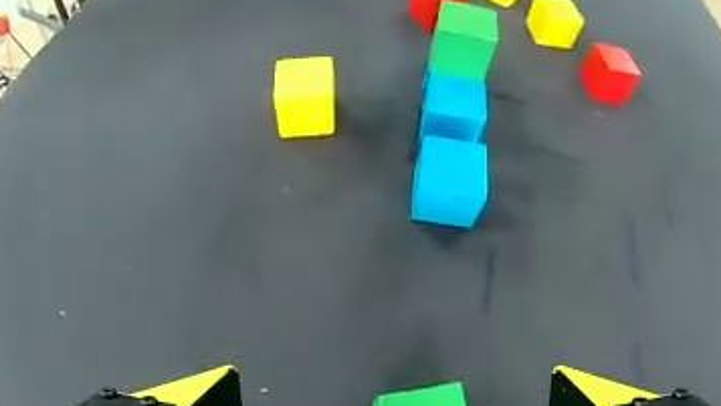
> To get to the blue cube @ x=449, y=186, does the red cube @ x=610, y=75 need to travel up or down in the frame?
down
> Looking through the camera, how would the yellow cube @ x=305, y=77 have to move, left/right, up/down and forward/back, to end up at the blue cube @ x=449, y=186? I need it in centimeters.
6.9 cm to the right; 5.8 cm down; 2.0 cm back
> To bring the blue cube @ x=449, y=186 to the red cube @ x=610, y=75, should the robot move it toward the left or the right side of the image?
right
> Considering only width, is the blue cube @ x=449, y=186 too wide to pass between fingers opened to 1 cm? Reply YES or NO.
YES
